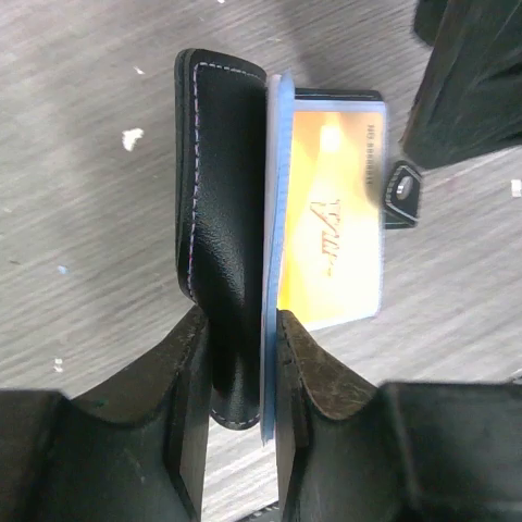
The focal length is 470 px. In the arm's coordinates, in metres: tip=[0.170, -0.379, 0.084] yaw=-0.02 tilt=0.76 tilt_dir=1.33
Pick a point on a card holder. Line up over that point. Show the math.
Card holder: at (220, 82)
Spot straight below the gripper: (239, 320)
Error right in the picture: about -0.008 m
Error up in the picture: about 0.067 m
Picture right, in the arm's axes = (cos(yaw), sin(yaw)) = (cos(-0.02), sin(-0.02)) = (1.000, -0.020)
Picture up, in the arm's axes = (-sin(yaw), cos(yaw)) = (0.020, 1.000)
Move = error right * picture right + error up * picture up = -0.008 * (1.000, -0.020) + 0.067 * (0.020, 1.000) = (-0.007, 0.067) m
Goal = tip + move = (0.170, -0.379) + (-0.007, 0.067) = (0.163, -0.312) m
Length of the move = sqrt((-0.007)^2 + 0.067^2) = 0.067 m
Lined up already (within 0.02 m)? 0.067 >= 0.02, so no
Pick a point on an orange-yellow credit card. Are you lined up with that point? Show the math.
Orange-yellow credit card: at (333, 228)
Spot straight below the gripper: (239, 320)
Error right in the picture: about 0.050 m
Error up in the picture: about 0.025 m
Picture right, in the arm's axes = (cos(yaw), sin(yaw)) = (cos(-0.02), sin(-0.02)) = (1.000, -0.020)
Picture up, in the arm's axes = (-sin(yaw), cos(yaw)) = (0.020, 1.000)
Move = error right * picture right + error up * picture up = 0.050 * (1.000, -0.020) + 0.025 * (0.020, 1.000) = (0.051, 0.024) m
Goal = tip + move = (0.170, -0.379) + (0.051, 0.024) = (0.221, -0.355) m
Length of the move = sqrt(0.051^2 + 0.024^2) = 0.056 m
Lined up (within 0.02 m)? 0.056 >= 0.02, so no
